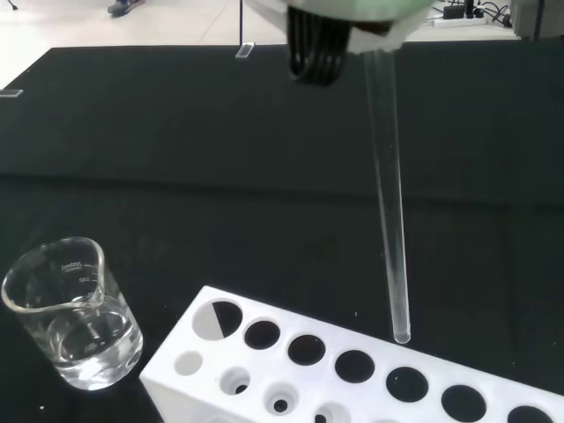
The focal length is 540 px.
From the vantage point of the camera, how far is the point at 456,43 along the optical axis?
29.32 inches

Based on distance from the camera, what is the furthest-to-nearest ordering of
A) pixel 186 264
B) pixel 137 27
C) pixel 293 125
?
pixel 137 27
pixel 293 125
pixel 186 264

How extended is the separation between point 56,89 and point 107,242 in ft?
1.221

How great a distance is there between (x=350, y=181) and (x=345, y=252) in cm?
10.2

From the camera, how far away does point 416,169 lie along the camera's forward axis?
0.552m

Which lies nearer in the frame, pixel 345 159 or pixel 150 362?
pixel 150 362

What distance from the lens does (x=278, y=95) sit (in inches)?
27.58

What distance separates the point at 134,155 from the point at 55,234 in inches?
5.44

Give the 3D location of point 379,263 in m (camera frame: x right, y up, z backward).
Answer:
(0.082, -0.044, -0.464)

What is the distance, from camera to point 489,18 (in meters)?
2.598

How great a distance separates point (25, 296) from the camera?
0.380m

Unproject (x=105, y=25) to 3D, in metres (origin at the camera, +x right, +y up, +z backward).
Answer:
(-0.977, 1.023, -2.962)

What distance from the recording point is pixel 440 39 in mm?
2516

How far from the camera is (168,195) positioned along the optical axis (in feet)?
1.874

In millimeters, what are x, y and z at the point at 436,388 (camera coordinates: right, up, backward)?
(78, -90, -277)

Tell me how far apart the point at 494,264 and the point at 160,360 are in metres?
0.283

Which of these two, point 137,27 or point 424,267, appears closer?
point 424,267

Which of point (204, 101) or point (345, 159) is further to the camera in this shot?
point (204, 101)

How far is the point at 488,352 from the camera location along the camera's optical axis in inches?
15.28

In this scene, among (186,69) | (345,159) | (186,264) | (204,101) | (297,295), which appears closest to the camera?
(297,295)

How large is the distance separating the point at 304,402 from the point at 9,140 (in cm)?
58.3

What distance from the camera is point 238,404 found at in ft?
0.929

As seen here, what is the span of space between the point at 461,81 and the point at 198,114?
33.0 cm
